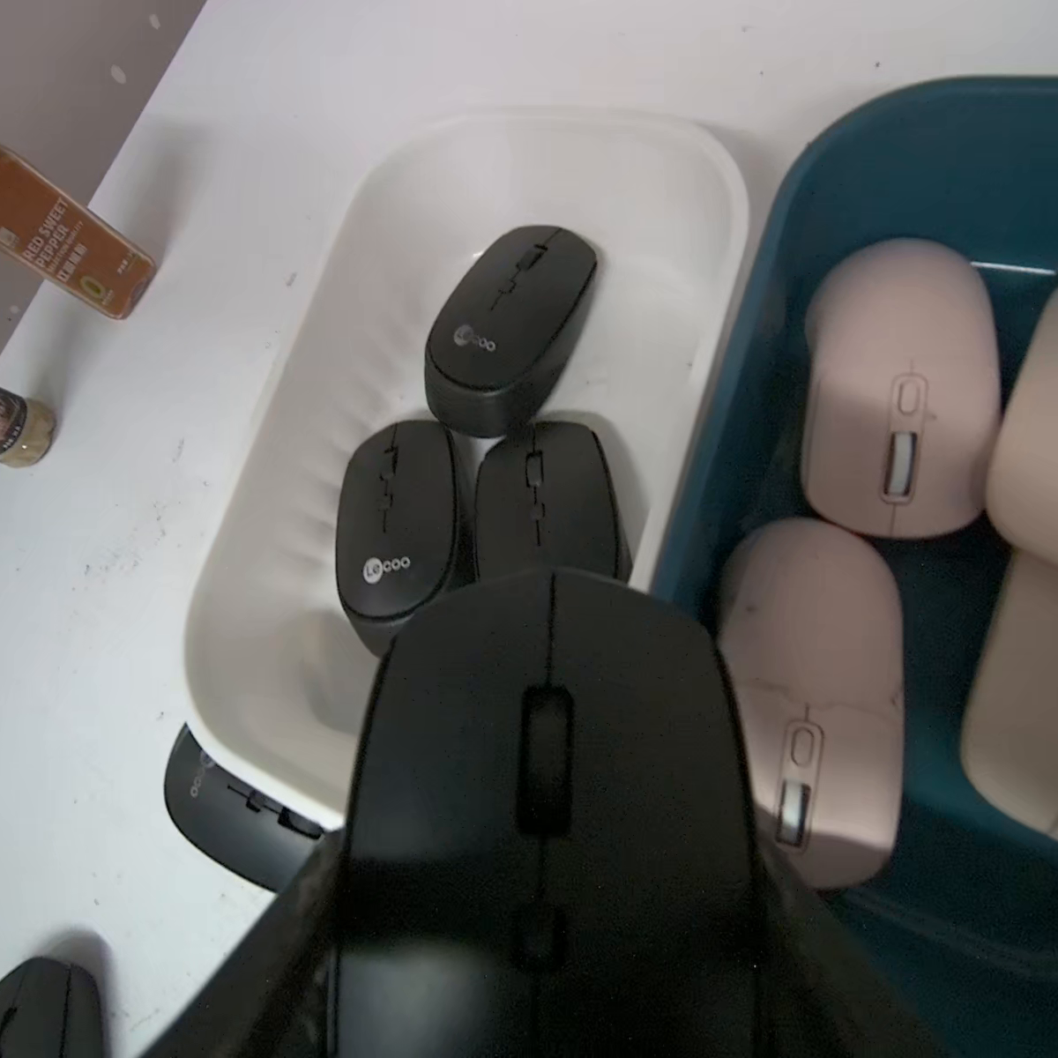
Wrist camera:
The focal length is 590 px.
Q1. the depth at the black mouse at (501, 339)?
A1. 9.6 inches

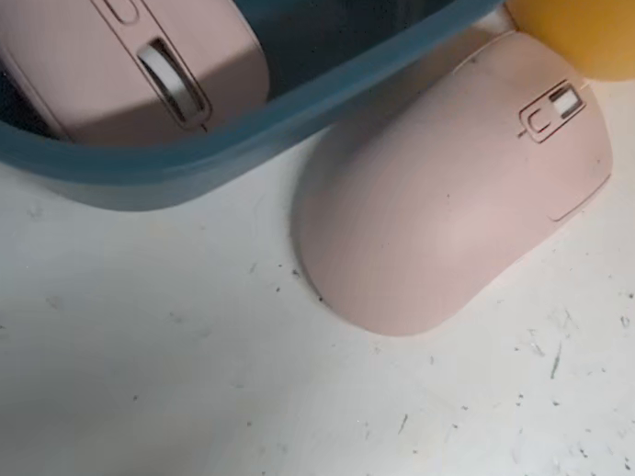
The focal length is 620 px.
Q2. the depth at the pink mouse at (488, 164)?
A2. 6.7 inches

